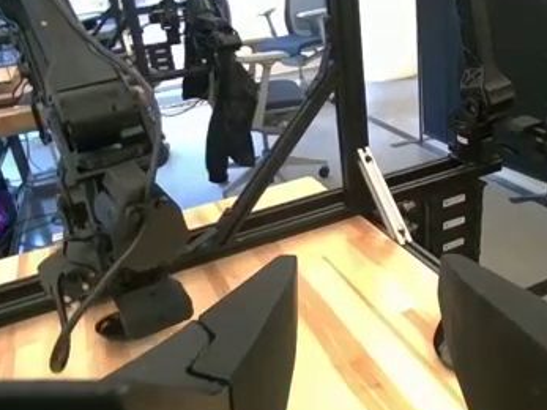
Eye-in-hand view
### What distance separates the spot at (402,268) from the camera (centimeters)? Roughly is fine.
64 cm

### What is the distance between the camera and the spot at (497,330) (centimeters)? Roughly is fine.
8 cm

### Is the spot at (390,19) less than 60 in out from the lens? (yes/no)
no

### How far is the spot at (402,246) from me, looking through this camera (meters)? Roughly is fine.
0.69 m

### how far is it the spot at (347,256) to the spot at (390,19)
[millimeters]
3173 mm

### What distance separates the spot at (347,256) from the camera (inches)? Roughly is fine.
27 in

